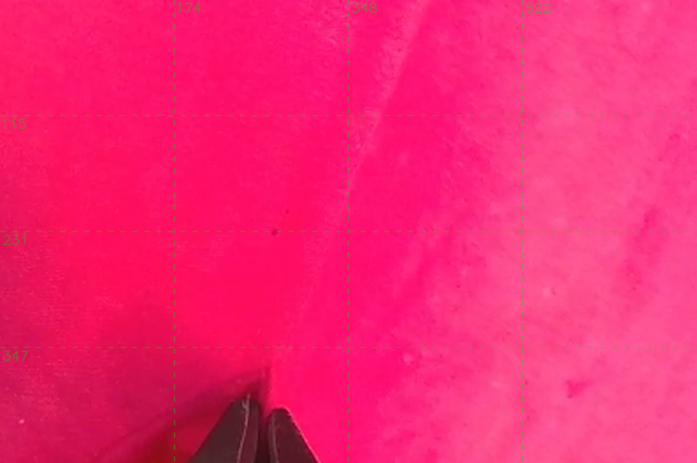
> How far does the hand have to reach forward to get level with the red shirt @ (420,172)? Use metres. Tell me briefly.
The red shirt @ (420,172) is 0.045m ahead.
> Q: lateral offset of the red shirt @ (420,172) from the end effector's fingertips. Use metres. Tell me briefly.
About 0.036m right.
